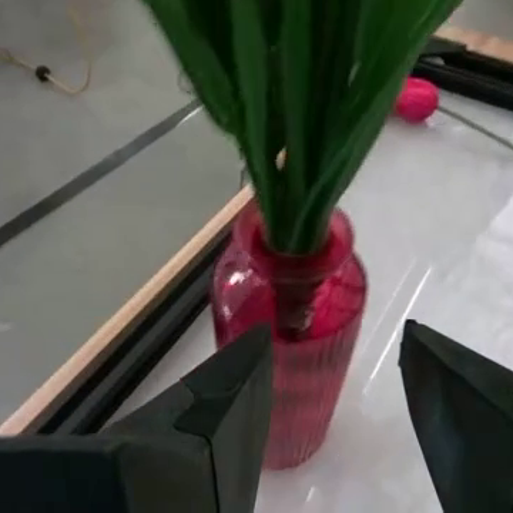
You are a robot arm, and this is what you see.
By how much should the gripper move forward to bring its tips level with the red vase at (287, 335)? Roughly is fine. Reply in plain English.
Estimated 2 cm.
